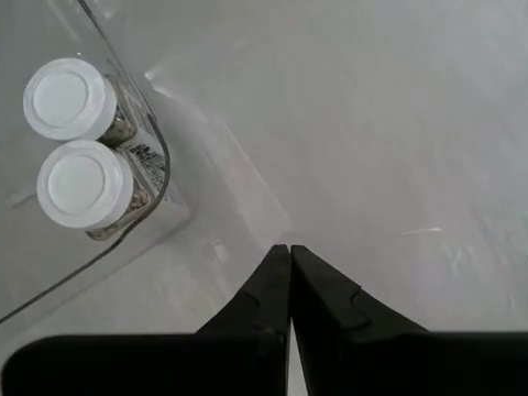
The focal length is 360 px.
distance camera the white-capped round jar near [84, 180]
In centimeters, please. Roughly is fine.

17 cm.

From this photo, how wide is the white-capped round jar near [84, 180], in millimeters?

46 mm.

